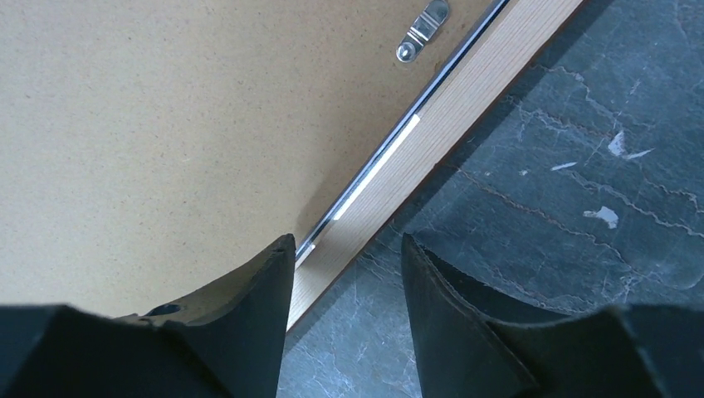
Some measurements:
(1) Pixel <242, 324> and pixel <214, 186>: how much farther off is the second one?
Solution: Approx. 10.0cm.
(2) Pixel <486, 172> and pixel <382, 292>: how much farther off is the second one?
Solution: Approx. 2.3cm.
(3) Pixel <572, 242> and pixel <202, 169>: how much farther off is the second one?
Solution: Approx. 4.8cm.
(4) How far is pixel <547, 104> from me, looking through this camera?
Solution: Approx. 12.7cm.
